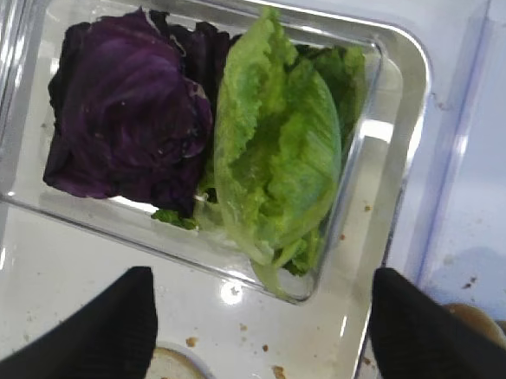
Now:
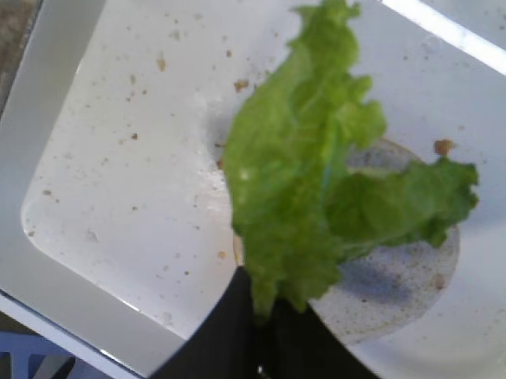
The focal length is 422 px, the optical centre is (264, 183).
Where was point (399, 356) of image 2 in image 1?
out of view
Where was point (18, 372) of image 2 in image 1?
out of view
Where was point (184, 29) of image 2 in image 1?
[33, 313]
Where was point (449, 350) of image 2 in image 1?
out of view
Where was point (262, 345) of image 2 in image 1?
on the gripper
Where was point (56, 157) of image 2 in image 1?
out of view
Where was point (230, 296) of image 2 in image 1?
on the gripper
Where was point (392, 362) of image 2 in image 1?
out of view
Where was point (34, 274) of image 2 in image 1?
out of view
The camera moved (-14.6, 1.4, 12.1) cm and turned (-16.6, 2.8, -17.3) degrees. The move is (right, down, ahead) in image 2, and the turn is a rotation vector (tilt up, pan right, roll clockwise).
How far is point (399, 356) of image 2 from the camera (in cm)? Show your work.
In image 1: out of view, so can't triangulate
Depth: about 19.5 cm
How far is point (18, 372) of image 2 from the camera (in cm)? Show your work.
In image 1: out of view, so can't triangulate
Depth: about 38.7 cm
